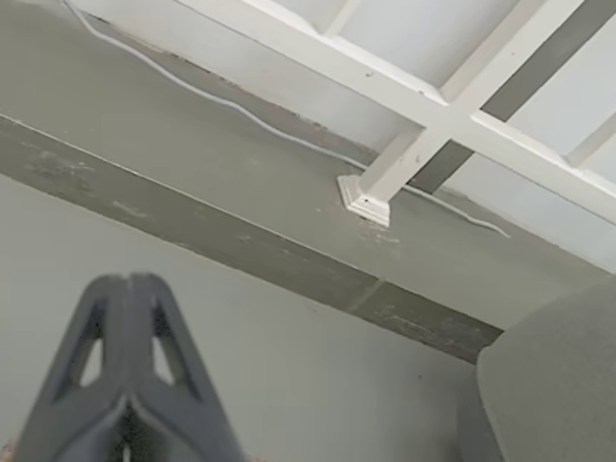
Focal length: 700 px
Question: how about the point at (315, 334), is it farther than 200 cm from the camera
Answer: Nope

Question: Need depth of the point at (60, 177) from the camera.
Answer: 76.0 cm.

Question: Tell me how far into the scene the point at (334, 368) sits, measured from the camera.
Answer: About 87.3 cm from the camera.

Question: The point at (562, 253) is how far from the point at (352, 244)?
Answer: 55.5 cm

